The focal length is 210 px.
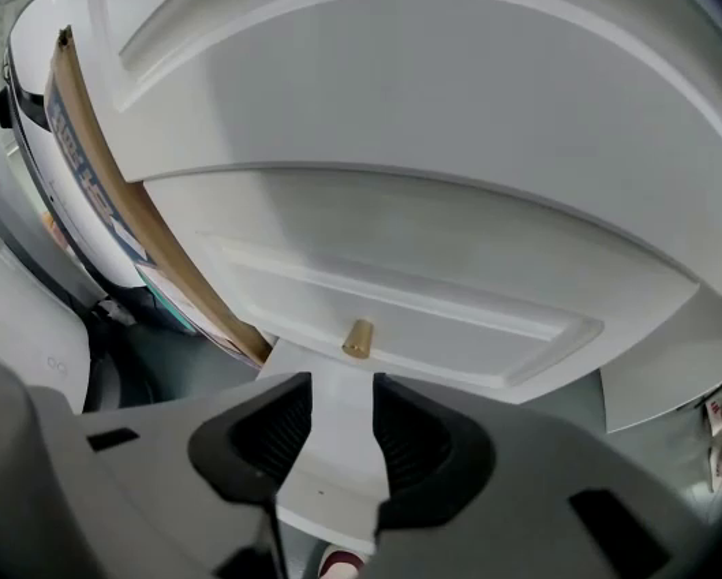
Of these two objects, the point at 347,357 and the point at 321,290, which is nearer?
the point at 321,290

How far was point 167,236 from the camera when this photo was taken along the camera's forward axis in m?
0.155

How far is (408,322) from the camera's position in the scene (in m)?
0.135

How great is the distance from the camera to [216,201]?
0.099 metres

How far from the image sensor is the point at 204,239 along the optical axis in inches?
5.40

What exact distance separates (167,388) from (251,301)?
60.5cm

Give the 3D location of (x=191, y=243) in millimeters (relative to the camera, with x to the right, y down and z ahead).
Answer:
(-153, -40, 150)

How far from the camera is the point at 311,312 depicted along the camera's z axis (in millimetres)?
168

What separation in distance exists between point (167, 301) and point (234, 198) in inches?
15.51

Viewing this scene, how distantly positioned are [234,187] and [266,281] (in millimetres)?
82

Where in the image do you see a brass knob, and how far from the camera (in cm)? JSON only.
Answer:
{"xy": [358, 339], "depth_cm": 14.0}

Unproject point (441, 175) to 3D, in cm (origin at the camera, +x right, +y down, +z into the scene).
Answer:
(2.2, -3.0, 5.0)

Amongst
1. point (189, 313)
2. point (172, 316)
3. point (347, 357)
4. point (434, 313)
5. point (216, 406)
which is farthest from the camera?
point (172, 316)

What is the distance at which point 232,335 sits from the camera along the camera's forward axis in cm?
29.8

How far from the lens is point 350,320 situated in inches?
6.18

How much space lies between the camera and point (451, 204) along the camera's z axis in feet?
0.215

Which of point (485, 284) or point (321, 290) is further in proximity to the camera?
point (321, 290)

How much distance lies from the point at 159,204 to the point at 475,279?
23.1 cm
